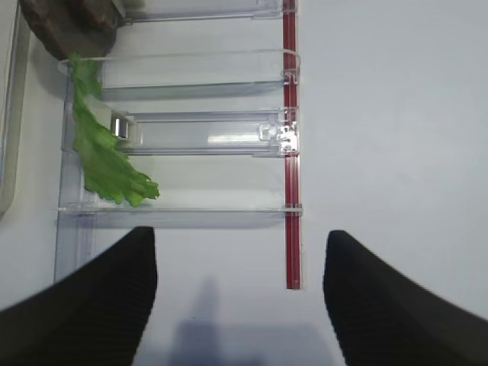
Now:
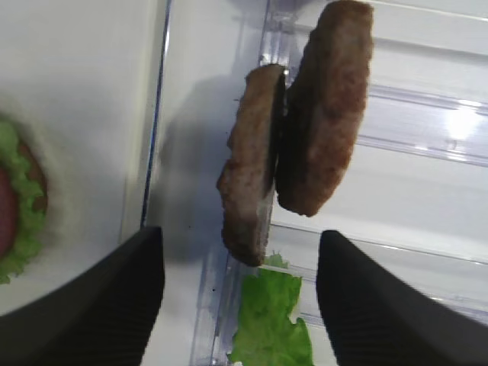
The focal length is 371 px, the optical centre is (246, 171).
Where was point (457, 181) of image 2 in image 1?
[236, 31]
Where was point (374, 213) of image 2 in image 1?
[186, 63]
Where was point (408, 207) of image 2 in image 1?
[208, 54]
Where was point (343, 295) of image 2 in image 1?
on the gripper
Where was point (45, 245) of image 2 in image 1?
out of view
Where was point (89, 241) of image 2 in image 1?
out of view
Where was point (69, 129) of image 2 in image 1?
out of view
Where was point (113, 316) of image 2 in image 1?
on the gripper
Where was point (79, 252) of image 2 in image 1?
out of view
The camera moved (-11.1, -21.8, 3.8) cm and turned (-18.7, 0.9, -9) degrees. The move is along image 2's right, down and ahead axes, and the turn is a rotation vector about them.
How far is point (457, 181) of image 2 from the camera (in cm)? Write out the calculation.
Match in image 1: (236, 31)
Lens distortion: small
With the camera's turn undone = (236, 31) rotated by (18.7, -0.9, 9) degrees = (265, -133)
Disparity in y = -133 - 181 = -314 px
Pixels from centre = -133 - 171 = -304 px
Depth = (focal length * move down - pixels from centre * move ahead) / disparity = (371 * (-21.8) - (-304) * 3.8) / (-314) = (-8087.8 - (-1155.2)) / (-314) = -6932.6 / (-314) = 22.1 cm
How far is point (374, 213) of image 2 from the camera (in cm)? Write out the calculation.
Match in image 1: (186, 63)
Lens distortion: small
With the camera's turn undone = (186, 63) rotated by (18.7, -0.9, 9) degrees = (200, -99)
Disparity in y = -99 - 213 = -312 px
Pixels from centre = -99 - 171 = -270 px
Depth = (focal length * move down - pixels from centre * move ahead) / disparity = (371 * (-21.8) - (-270) * 3.8) / (-312) = (-8087.8 - (-1026)) / (-312) = -7061.8 / (-312) = 22.6 cm
